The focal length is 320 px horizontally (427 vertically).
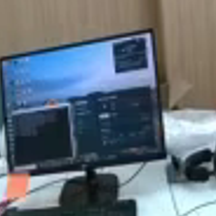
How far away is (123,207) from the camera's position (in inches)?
39.80

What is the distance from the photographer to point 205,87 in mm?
2611

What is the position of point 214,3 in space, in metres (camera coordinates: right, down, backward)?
(0.830, -0.616, -2.511)

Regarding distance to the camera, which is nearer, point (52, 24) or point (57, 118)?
point (57, 118)

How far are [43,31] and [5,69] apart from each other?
1.683m

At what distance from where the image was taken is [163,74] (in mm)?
2644

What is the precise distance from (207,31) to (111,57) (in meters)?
1.689

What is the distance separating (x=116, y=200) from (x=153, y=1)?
6.525ft

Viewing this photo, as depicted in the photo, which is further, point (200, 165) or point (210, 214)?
point (200, 165)

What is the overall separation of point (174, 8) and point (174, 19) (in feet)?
0.223

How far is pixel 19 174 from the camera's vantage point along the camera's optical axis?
1118 mm

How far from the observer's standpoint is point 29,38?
2.728 meters

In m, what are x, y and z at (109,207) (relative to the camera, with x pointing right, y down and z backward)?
(0.002, 0.228, -1.021)

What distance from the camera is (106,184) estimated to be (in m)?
1.143

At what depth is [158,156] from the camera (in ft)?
3.524

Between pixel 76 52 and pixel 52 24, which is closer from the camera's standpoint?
pixel 76 52

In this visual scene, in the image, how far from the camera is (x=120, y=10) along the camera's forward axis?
108.80 inches
